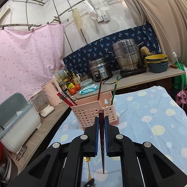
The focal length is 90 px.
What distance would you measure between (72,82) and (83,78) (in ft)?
0.578

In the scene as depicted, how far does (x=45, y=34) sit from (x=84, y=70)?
0.873 m

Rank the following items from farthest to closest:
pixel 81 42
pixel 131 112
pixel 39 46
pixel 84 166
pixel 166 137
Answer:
pixel 81 42 → pixel 39 46 → pixel 131 112 → pixel 84 166 → pixel 166 137

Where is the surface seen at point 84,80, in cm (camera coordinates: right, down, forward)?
(-13.6, -18.4, 127.4)

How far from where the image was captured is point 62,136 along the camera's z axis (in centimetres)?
44.8

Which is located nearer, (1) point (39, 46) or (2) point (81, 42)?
(1) point (39, 46)

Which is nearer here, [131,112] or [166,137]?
[166,137]

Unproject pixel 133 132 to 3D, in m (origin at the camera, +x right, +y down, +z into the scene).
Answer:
(0.154, 0.152, 0.300)

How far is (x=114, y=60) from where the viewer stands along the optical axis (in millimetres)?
1190

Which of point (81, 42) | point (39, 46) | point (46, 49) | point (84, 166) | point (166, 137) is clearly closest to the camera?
point (166, 137)

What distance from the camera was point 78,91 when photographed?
3.512 ft

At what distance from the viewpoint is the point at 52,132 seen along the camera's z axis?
0.546 meters

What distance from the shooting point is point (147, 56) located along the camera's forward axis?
83.1cm

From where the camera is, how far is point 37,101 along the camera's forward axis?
2.511 ft

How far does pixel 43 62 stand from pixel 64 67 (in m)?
0.430

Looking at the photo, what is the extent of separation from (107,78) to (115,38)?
1.883 feet

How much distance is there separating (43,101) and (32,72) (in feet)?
1.234

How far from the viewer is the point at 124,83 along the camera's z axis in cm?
74.9

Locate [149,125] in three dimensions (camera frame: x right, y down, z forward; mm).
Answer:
(221, 126, 295)

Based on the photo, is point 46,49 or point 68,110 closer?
point 68,110

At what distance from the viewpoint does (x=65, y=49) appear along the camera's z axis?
1.392 meters

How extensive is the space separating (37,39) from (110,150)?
1.444 m

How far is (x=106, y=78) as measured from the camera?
3.426 feet
